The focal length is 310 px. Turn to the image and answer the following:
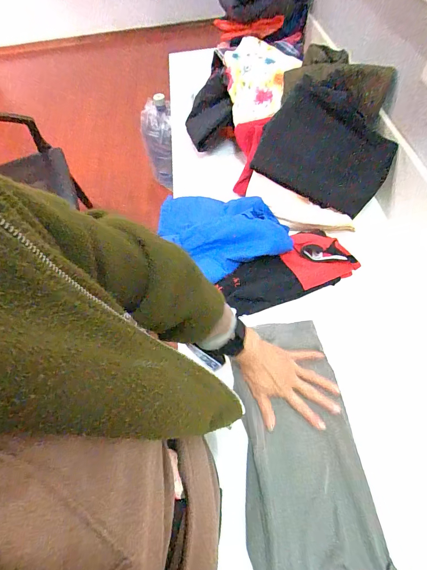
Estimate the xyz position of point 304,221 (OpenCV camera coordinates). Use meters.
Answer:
(0.191, -0.134, 0.646)

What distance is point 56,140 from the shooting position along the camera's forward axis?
2087mm

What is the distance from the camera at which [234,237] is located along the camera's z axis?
23.90 inches

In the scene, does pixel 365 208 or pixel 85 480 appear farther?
pixel 365 208

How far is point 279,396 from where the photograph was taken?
0.484m

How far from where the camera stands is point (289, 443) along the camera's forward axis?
1.495 ft

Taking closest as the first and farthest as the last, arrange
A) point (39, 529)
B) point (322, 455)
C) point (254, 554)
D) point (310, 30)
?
1. point (39, 529)
2. point (254, 554)
3. point (322, 455)
4. point (310, 30)

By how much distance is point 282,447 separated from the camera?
17.82 inches

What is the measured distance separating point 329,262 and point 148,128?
1.286 metres

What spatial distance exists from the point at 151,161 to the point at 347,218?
1284 millimetres

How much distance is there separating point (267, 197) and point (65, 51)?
7.124ft

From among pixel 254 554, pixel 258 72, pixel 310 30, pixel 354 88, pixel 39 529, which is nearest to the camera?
pixel 39 529

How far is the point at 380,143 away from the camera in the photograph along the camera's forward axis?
621mm

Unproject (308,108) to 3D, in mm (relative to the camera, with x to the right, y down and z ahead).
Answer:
(193, -358, 626)

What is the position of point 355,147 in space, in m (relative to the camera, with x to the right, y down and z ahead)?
(0.292, -0.282, 0.632)

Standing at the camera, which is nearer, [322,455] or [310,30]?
[322,455]

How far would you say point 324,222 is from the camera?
0.635m

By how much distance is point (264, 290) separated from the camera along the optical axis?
0.596 metres

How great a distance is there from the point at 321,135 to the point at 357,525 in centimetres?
66.0

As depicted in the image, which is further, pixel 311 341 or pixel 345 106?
pixel 345 106

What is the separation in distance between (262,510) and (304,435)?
11.5 cm

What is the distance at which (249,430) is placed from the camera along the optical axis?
469mm

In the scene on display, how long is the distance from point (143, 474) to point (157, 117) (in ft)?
5.121
